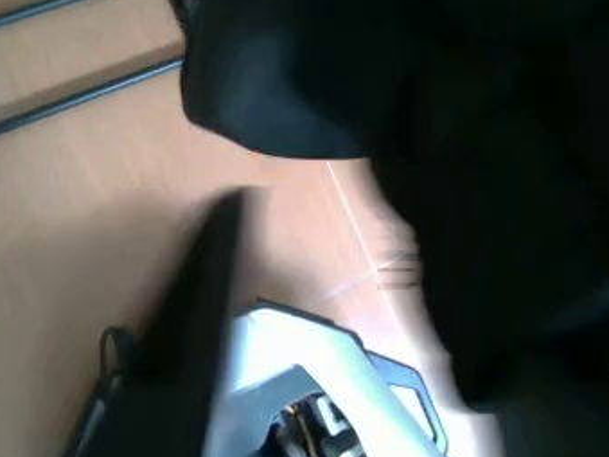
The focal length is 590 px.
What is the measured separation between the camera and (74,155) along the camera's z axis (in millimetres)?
998

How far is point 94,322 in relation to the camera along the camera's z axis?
3.274 feet

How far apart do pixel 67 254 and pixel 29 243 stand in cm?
6.2

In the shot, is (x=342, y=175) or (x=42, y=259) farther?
(x=342, y=175)

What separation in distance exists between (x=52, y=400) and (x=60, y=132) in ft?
1.47

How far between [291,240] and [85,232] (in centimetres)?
36.8

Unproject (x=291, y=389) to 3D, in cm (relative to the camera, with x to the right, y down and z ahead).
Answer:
(-1.9, 23.2, 85.3)

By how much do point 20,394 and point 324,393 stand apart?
0.50m

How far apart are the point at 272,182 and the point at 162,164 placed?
0.20m

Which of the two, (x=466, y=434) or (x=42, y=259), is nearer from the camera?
(x=42, y=259)

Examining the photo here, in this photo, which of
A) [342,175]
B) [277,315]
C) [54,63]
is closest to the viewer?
[277,315]

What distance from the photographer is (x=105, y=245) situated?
100.8cm

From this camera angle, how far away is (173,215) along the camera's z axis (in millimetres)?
1047

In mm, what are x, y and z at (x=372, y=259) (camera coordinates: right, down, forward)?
(133, 61, 1164)

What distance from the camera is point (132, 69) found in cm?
103.1

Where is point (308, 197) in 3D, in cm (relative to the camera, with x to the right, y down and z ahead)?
(0.6, -6.1, 112.7)

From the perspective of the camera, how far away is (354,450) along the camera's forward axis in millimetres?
931

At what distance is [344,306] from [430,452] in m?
0.33

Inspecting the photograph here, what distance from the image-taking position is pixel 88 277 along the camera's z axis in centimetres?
99.8

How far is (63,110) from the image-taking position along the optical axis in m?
0.99

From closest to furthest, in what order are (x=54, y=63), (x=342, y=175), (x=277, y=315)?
1. (x=277, y=315)
2. (x=54, y=63)
3. (x=342, y=175)

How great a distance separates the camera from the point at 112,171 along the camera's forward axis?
101.6 centimetres

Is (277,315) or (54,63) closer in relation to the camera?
(277,315)
